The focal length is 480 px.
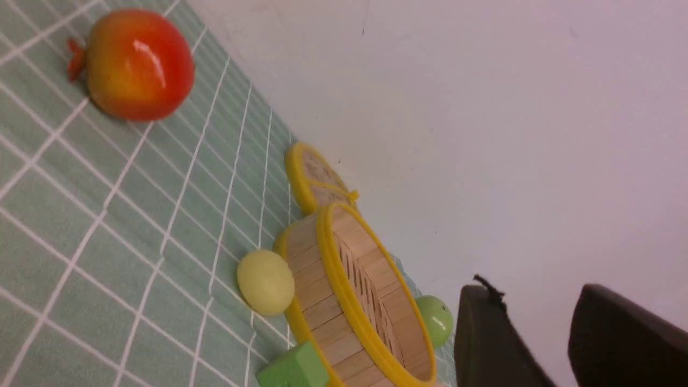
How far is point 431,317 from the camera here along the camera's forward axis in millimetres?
718

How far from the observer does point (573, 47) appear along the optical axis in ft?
2.45

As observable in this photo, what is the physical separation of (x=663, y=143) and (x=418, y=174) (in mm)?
425

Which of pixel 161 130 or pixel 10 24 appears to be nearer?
pixel 10 24

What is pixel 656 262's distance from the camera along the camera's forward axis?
993 mm

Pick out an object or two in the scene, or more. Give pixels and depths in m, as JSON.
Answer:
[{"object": "yellow bun", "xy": [266, 281], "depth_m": 0.384}]

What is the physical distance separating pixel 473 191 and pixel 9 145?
2.432 ft

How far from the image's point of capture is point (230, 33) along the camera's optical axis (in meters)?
0.70

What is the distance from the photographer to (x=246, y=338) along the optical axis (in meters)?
0.36

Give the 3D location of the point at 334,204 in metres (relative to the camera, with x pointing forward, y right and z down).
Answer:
(0.529, -0.014, 0.006)

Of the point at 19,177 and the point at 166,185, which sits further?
the point at 166,185

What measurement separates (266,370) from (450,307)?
72.7 centimetres

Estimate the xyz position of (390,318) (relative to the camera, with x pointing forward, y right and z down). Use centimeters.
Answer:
(61.2, 5.5, 15.0)

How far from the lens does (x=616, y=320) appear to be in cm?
9.9

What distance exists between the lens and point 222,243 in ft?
1.32

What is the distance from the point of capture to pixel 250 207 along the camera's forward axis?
0.49 m

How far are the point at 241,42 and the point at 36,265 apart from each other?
0.55 m

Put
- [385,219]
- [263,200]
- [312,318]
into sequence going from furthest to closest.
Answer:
[385,219] > [263,200] > [312,318]
